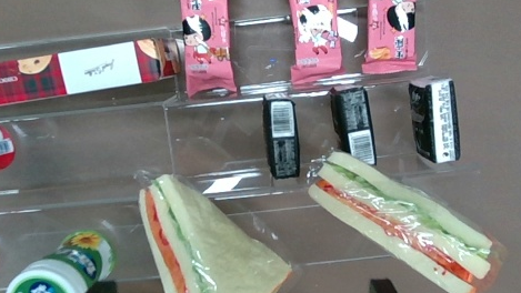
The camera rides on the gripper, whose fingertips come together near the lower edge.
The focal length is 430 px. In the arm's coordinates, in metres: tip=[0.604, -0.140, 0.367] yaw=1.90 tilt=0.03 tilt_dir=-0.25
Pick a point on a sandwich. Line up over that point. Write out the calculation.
Sandwich: at (221, 275)
Where the gripper would land: (269, 156)
Error right in the image ≈ -0.035 m
Error up in the image ≈ -0.074 m
Image right, in the arm's axes = (cos(yaw), sin(yaw)) = (cos(1.90), sin(1.90)) = (-0.323, 0.946)
Image up, in the arm's axes = (-sin(yaw), cos(yaw)) = (-0.946, -0.323)
Move = error right × image right + error up × image up = -0.035 × (-0.323, 0.946) + (-0.074) × (-0.946, -0.323) = (0.081, -0.009) m
Goal = tip + move = (0.604, -0.140) + (0.081, -0.009) = (0.685, -0.149) m
Distance to move = √(0.081² + (-0.009)²) = 0.081 m
Lined up before moving (within 0.02 m)? 0.081 ≥ 0.02, so no
